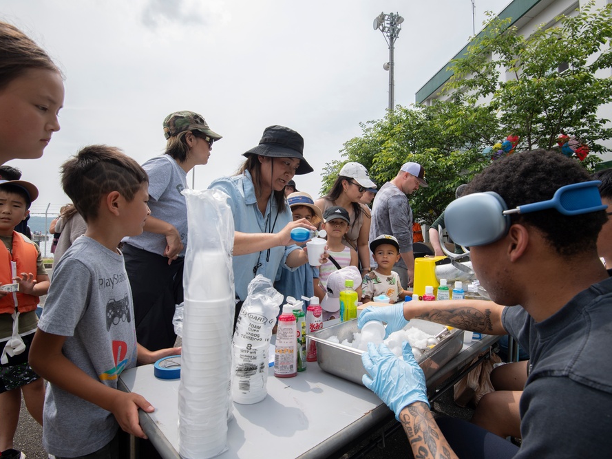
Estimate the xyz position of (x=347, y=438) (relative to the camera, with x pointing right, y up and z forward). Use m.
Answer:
(0.14, -0.71, 1.13)

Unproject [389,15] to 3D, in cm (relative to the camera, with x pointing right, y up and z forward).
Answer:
(377, 958, 1474)

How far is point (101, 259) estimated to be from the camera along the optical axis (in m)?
1.56

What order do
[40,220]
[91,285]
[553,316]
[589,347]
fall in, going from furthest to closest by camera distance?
1. [40,220]
2. [91,285]
3. [553,316]
4. [589,347]

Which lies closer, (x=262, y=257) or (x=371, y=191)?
(x=262, y=257)

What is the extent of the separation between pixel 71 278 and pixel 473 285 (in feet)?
10.2

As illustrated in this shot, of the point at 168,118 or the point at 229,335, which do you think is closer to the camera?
the point at 229,335

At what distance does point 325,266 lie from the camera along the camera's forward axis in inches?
132

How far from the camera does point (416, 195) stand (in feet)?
36.5

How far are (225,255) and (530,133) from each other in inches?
344

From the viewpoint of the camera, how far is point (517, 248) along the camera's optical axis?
1.02 m

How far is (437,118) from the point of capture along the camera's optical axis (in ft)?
34.3

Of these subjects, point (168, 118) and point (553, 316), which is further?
point (168, 118)

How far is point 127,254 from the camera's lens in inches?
95.4

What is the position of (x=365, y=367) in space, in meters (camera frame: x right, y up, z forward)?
(0.25, -0.59, 1.41)

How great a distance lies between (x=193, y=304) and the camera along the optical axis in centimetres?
95

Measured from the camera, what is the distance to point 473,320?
5.94 ft

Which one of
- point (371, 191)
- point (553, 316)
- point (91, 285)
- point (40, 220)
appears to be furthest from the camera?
point (40, 220)

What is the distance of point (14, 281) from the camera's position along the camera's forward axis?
2.68 m

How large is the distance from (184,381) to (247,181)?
5.10 feet

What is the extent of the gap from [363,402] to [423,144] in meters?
11.3

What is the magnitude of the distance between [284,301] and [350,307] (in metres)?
0.76

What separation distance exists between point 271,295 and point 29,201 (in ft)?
9.24
